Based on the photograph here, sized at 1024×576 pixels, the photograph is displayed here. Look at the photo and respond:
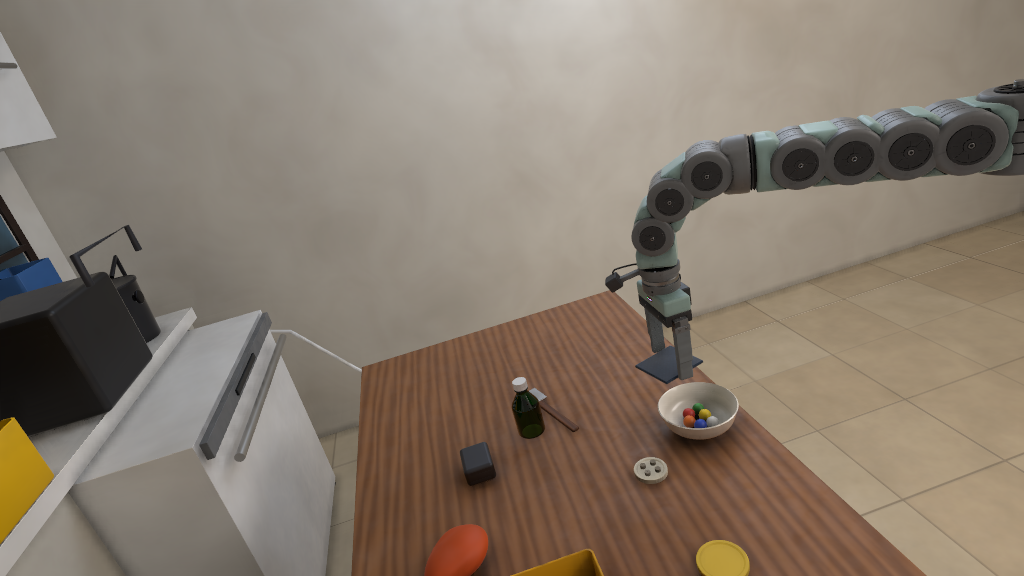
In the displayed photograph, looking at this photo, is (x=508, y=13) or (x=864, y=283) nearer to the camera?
(x=508, y=13)

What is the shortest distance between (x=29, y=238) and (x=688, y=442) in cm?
239.8

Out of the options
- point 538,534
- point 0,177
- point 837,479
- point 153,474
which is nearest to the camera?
point 538,534

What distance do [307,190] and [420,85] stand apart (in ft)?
2.155

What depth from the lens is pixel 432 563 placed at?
2.961 feet

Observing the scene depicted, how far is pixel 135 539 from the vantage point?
1.448 meters

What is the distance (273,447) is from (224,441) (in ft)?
1.188

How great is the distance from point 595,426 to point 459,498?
0.317 m

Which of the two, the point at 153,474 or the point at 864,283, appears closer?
the point at 153,474

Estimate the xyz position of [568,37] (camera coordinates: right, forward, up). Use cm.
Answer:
(24.4, 245.8, 108.1)

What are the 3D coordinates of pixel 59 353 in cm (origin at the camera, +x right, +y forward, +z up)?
(-117.0, 147.3, -16.9)

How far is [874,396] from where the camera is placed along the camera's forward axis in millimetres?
2236

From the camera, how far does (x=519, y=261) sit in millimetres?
2764

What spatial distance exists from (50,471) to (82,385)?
276mm

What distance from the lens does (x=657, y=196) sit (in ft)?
2.857

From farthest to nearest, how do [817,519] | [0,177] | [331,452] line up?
[331,452], [0,177], [817,519]

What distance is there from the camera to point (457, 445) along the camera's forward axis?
1.247 m

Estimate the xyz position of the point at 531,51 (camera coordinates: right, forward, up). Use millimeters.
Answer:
(84, 2445, 1015)

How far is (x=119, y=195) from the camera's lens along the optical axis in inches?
90.14

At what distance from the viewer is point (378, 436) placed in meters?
1.346

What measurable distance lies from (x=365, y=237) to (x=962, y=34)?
10.250 ft

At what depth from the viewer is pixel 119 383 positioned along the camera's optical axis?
1627 mm

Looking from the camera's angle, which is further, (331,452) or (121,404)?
(331,452)
